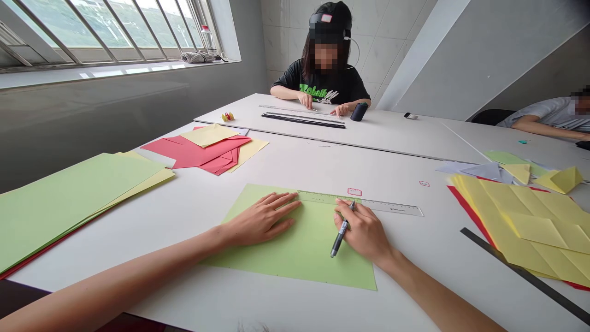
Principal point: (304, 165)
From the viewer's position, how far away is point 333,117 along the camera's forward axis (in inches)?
28.96

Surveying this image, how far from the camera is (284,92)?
0.890 meters

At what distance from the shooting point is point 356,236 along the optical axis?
25.7 cm

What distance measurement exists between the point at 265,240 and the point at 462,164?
734 mm

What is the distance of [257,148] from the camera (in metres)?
0.503

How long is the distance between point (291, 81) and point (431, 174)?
0.954 metres

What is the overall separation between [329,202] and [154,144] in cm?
60.5

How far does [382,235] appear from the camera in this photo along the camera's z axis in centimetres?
26.7

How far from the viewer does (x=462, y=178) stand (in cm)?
47.3

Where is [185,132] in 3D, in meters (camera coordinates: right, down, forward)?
(-0.439, -0.160, 0.535)

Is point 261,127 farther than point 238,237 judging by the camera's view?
Yes

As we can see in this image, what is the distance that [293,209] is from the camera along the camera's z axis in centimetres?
31.0

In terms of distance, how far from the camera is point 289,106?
0.826 m

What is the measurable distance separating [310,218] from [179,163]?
1.361 feet

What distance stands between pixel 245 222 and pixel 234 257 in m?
0.078

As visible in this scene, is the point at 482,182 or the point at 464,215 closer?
the point at 464,215

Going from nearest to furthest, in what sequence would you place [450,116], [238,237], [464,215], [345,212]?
[238,237] → [345,212] → [464,215] → [450,116]

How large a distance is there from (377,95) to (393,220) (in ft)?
5.911

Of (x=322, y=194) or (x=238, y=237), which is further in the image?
(x=322, y=194)

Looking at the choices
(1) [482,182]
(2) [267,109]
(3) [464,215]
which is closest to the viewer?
(3) [464,215]

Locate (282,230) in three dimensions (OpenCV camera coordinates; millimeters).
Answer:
(-41, 163, 277)

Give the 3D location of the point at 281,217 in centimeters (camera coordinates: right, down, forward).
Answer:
(-4.5, 13.3, 28.5)

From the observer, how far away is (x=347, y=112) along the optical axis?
78.6 centimetres
